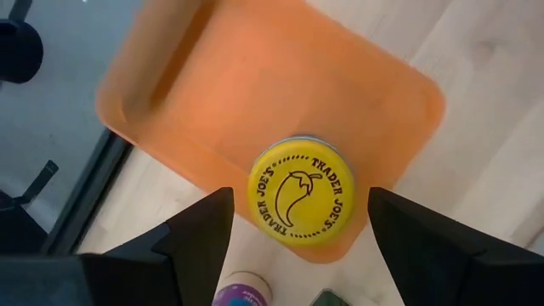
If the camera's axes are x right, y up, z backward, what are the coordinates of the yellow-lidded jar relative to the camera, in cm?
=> 1.2, -1.6, -11.8
